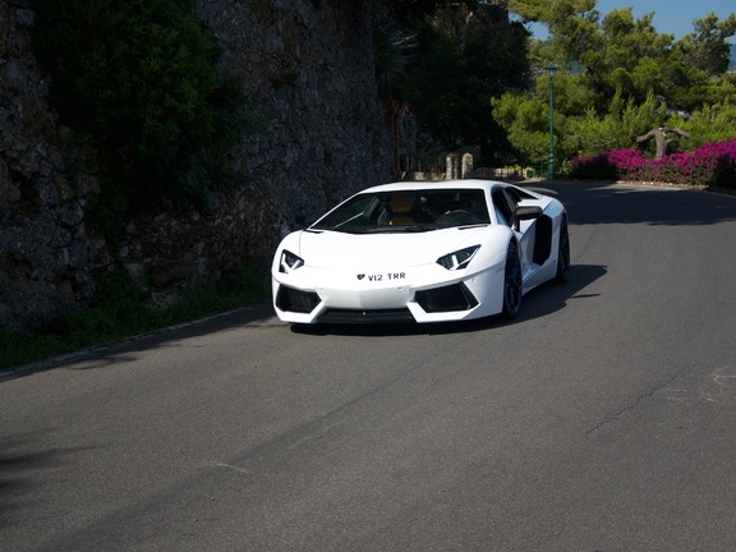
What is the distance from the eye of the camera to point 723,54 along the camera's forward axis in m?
70.2

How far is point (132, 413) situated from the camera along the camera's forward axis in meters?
6.82

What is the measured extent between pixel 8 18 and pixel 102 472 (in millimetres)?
6855

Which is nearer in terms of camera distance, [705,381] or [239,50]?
[705,381]

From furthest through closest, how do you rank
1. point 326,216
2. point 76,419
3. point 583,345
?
point 326,216 > point 583,345 > point 76,419

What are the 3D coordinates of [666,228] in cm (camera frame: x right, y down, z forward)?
(591, -95, 2094)

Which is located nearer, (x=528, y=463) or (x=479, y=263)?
(x=528, y=463)

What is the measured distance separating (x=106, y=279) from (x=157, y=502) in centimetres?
667

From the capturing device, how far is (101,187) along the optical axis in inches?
455

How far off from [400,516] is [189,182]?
26.1 ft

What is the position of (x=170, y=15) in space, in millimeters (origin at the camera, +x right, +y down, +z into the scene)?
(-2172, -2861, 11696)

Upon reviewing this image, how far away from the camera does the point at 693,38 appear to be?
6958 centimetres

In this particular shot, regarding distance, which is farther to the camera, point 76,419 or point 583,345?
point 583,345

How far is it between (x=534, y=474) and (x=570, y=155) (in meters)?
58.1

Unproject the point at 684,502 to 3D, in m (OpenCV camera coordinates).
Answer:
(1.43, 1.02, 4.77)

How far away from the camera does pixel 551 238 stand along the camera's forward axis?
1150cm

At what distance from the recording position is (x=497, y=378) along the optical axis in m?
7.36

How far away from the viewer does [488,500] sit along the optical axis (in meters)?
4.86

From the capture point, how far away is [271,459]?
562 cm

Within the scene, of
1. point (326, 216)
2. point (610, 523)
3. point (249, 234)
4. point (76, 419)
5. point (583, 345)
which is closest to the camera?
point (610, 523)

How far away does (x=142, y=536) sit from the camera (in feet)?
14.9

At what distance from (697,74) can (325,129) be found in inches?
2058

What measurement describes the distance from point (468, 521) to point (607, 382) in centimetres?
282
